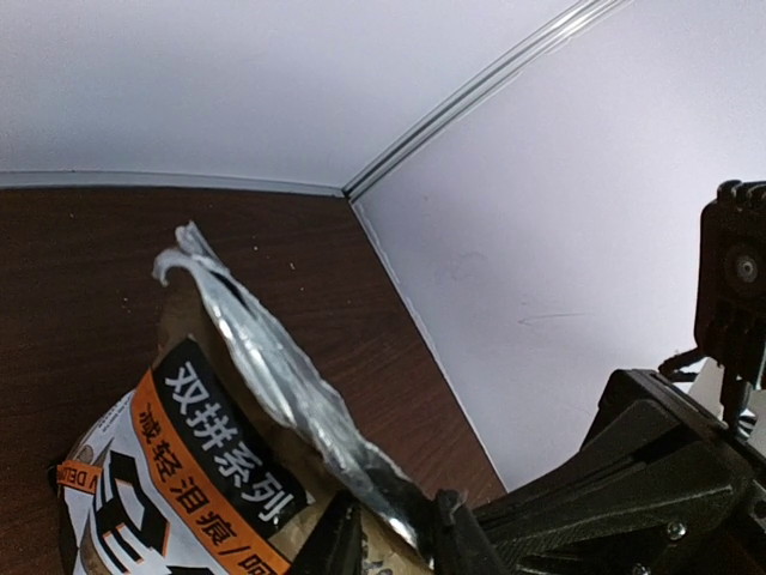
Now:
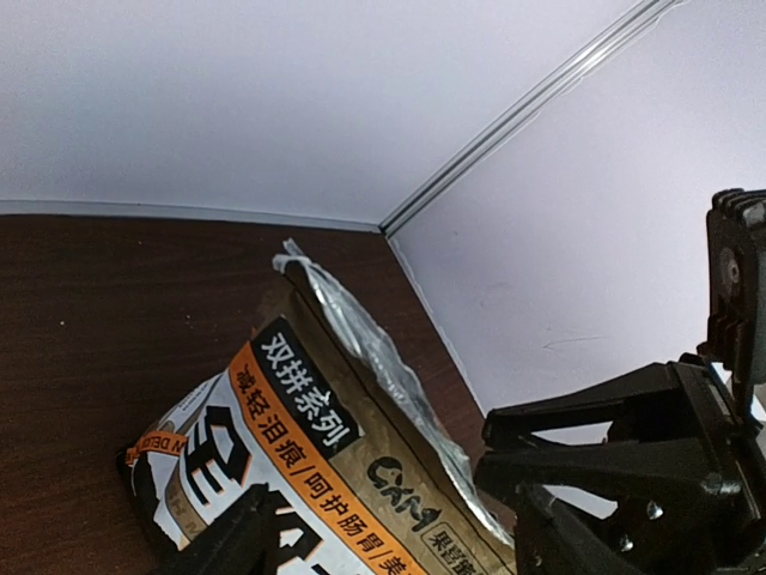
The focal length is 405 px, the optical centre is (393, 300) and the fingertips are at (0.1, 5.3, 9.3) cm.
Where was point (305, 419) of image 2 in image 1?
[232, 486]
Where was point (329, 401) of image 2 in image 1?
[263, 461]
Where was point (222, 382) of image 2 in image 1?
[124, 420]
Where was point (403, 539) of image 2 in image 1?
out of view
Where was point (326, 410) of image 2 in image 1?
[259, 473]
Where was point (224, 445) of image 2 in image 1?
[133, 507]
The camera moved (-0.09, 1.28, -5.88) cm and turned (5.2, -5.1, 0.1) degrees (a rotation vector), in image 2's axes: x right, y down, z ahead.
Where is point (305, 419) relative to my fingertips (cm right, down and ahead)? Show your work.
Same point in image 1: (232, 486)
Lens distortion: too large to triangulate
Depth by eye ~ 15.6 cm
Right of the camera ~ -3.5 cm
Down from the camera ~ 4.8 cm
Offset = (right, down, depth) - fingertips = (-3.5, 4.8, 15.6) - (0.1, 5.3, 9.3) = (-3.6, -0.5, 6.3) cm
Is that point where the fingertips would close? no
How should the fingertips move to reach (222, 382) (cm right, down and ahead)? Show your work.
Same point in image 1: (124, 420)
Lens distortion: too large to triangulate
Depth by eye ~ 17.3 cm
Right of the camera ~ -7.9 cm
Down from the camera ~ 3.8 cm
Offset = (right, down, depth) - fingertips = (-7.9, 3.8, 17.3) - (0.1, 5.3, 9.3) = (-8.0, -1.5, 8.0) cm
Is that point where the fingertips would close? no
